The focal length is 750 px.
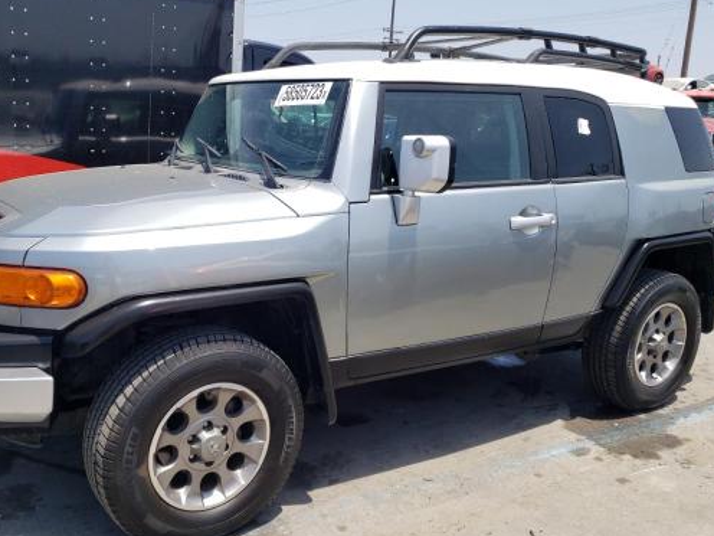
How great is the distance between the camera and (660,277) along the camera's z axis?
14.9 feet

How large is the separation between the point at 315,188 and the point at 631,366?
2351 mm

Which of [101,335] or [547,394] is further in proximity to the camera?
[547,394]

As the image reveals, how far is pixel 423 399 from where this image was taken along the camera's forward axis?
4.77 m

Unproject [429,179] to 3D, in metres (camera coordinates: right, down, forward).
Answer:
(0.29, -0.36, 3.07)

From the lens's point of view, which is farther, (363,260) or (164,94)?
(164,94)

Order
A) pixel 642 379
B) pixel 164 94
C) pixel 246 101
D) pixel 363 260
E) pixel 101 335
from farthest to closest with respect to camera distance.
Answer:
1. pixel 164 94
2. pixel 642 379
3. pixel 246 101
4. pixel 363 260
5. pixel 101 335

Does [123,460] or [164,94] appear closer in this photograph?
[123,460]

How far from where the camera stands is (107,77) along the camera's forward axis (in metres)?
6.01

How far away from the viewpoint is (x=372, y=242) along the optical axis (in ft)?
10.7

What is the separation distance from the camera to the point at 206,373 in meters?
2.86

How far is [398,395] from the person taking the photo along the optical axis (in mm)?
4824

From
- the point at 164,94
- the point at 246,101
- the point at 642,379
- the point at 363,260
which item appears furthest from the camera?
the point at 164,94

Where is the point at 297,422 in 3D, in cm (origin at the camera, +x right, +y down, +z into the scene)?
(-25, 66, 317)

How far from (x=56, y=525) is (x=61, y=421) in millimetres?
577

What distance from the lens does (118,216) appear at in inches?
109

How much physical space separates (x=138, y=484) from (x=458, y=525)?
1.40 m

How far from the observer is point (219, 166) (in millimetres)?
3768

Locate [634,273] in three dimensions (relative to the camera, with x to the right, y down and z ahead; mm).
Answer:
(1550, 30, 4321)

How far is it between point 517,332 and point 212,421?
1748 millimetres

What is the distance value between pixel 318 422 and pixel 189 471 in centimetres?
145

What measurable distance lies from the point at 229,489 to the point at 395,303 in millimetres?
1074

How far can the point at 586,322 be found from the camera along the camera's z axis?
4.33 metres
